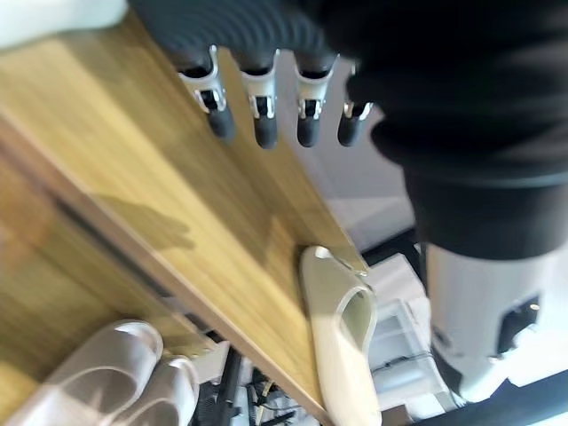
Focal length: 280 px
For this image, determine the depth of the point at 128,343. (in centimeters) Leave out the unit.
44.9
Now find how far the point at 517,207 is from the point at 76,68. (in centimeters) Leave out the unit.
24.0
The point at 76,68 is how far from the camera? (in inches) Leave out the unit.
6.9
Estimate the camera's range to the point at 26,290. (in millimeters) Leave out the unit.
408
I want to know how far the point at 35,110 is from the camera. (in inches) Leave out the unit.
5.2
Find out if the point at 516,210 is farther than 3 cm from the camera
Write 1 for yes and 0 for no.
1
